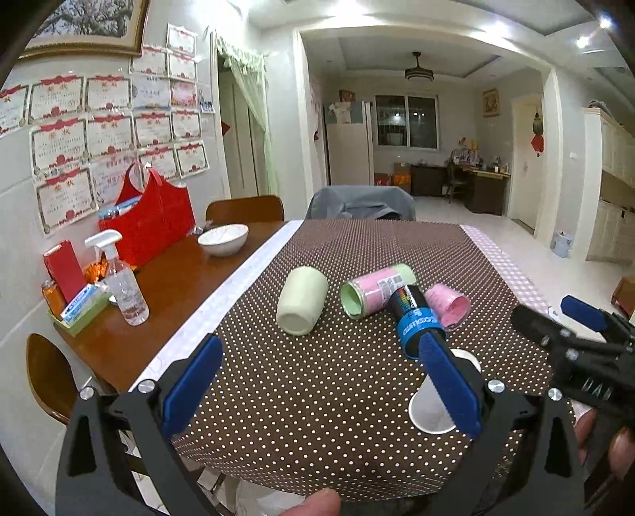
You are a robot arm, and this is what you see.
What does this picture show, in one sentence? Several cups sit on a dining table with a brown polka-dot cloth, with two dark gripper arms with blue pads in front of it.
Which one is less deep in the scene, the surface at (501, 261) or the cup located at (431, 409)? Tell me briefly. The cup located at (431, 409) is the nearer one.
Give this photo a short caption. Cups on a polka-dot tablecloth
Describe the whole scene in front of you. You are facing a dining table partly covered by a brown cloth with white dots, on which a group of cups is gathered, some standing or tipped over. A red bag, a white bowl and a clear spray bottle are on the bare wood to the left, beside a wall covered with certificates. Behind the table, a wide archway opens onto another room with a refrigerator, a window and a desk.
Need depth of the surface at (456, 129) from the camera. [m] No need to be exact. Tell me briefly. Somewhere near 3.96m.
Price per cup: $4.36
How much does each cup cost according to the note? $4.36
